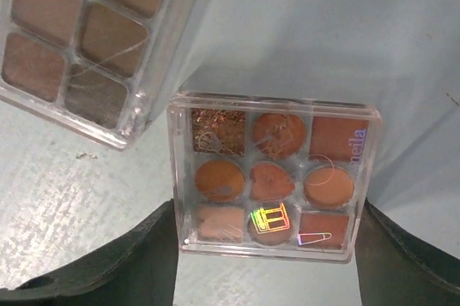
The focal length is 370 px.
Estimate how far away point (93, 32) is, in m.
0.12
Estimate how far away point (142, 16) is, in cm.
11.3
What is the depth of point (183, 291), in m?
0.07
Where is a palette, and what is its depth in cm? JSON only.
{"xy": [274, 154], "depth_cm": 12.6}
